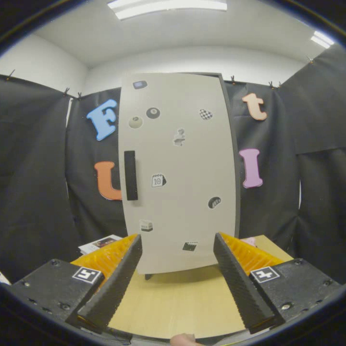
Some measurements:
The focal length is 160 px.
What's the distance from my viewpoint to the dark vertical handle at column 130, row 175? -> 34.1 cm
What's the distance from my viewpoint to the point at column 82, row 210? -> 110.4 cm
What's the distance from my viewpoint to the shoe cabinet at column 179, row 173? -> 40.2 cm
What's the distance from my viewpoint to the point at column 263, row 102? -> 98.5 cm
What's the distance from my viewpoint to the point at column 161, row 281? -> 51.6 cm
